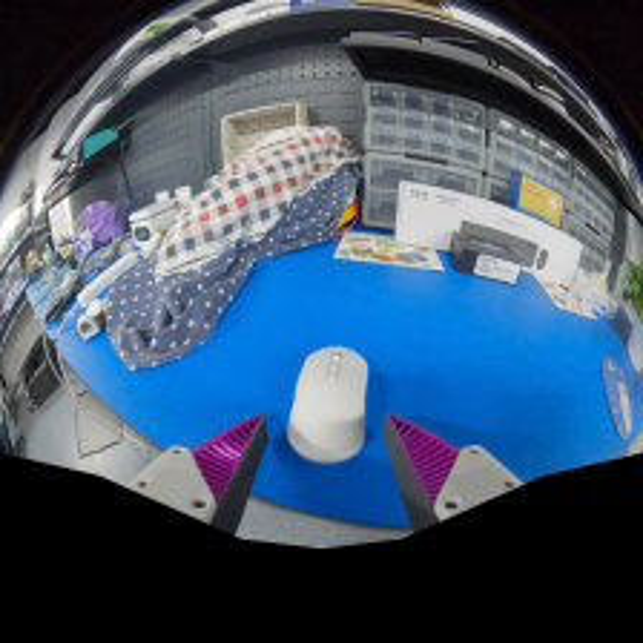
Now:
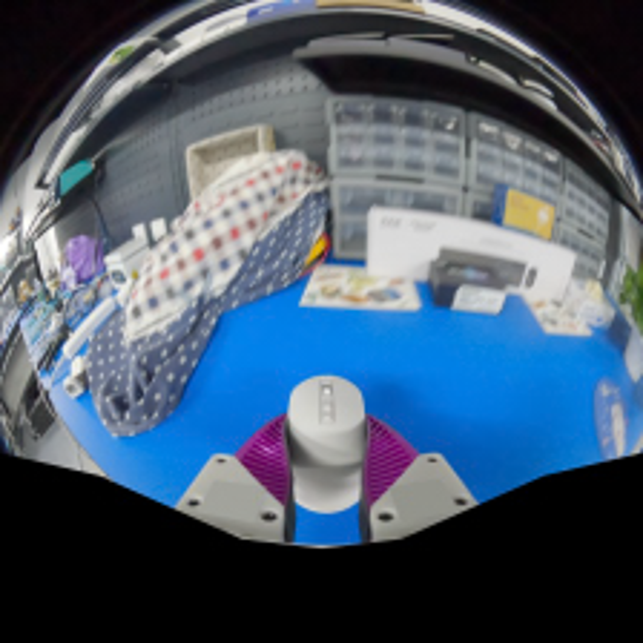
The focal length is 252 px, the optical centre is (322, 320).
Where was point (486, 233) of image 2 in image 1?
[502, 213]
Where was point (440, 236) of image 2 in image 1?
[462, 211]
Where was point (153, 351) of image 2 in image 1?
[189, 283]
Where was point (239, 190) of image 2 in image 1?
[281, 152]
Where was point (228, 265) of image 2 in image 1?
[268, 215]
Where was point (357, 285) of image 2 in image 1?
[385, 248]
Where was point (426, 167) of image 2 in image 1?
[450, 151]
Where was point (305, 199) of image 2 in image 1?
[340, 168]
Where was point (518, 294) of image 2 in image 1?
[530, 272]
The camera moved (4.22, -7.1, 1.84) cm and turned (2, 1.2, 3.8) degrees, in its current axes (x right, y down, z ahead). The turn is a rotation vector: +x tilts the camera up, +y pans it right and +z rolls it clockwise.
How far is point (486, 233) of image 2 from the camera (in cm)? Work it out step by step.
In image 1: (502, 213)
Lens distortion: too large to triangulate
Estimated depth ≈ 38.7 cm
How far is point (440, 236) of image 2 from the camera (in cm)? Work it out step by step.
In image 1: (462, 211)
Lens distortion: too large to triangulate
Estimated depth ≈ 41.9 cm
